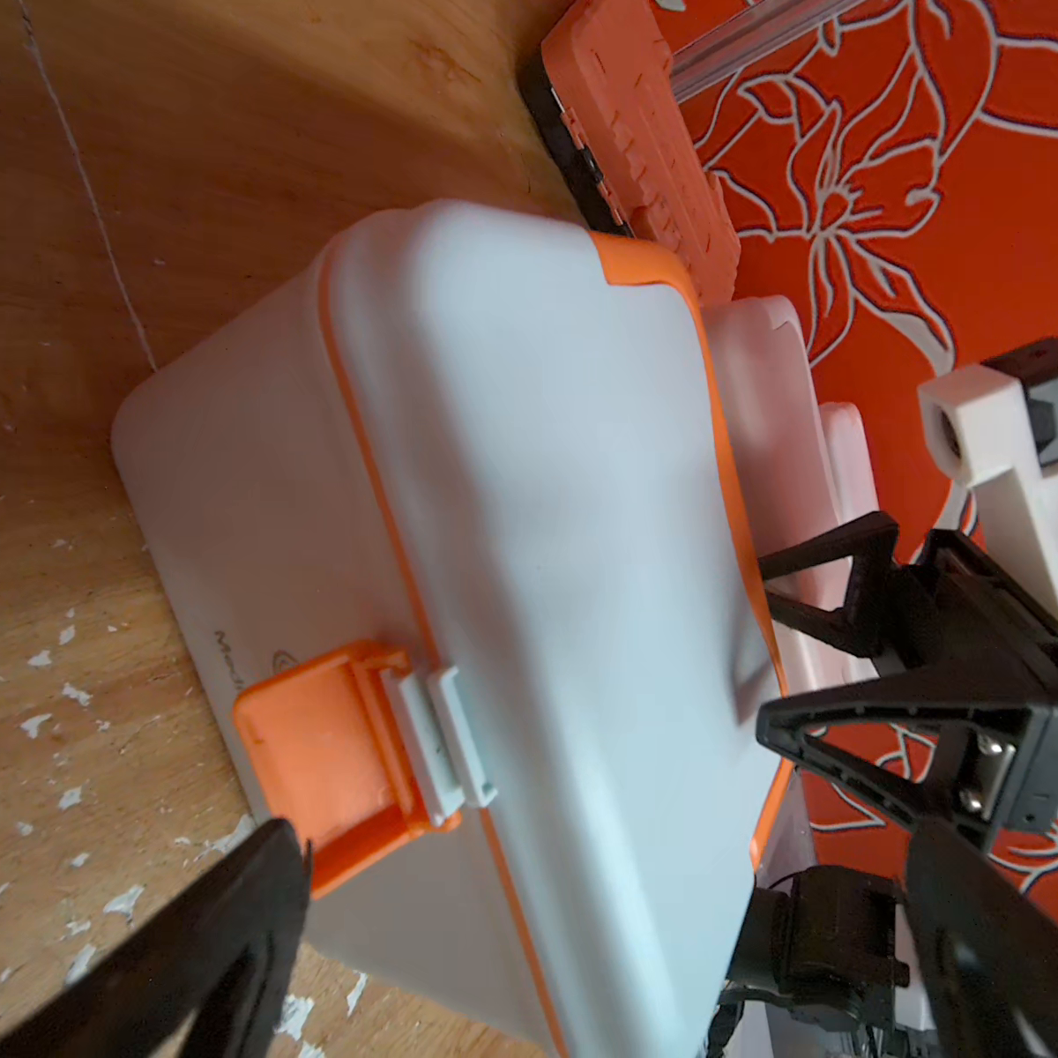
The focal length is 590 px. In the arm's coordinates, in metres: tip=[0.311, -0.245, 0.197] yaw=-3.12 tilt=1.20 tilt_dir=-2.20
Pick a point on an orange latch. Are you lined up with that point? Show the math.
Orange latch: at (319, 729)
Going straight down, the gripper lands at: (329, 822)
Error right in the image ≈ -0.007 m
Error up in the image ≈ 0.018 m
Image right, in the arm's axes = (cos(yaw), sin(yaw)) = (cos(-3.12), sin(-3.12)) = (-1.000, -0.022)
Image up, in the arm's axes = (-sin(yaw), cos(yaw)) = (0.022, -1.000)
Move = error right × image right + error up × image up = -0.007 × (-1.000, -0.022) + 0.018 × (0.022, -1.000) = (0.007, -0.018) m
New position = tip + move = (0.311, -0.245) + (0.007, -0.018) = (0.318, -0.263) m
Length of the move = √(0.007² + (-0.018)²) = 0.019 m
Lined up (within 0.02 m)? 0.019 < 0.02, so yes
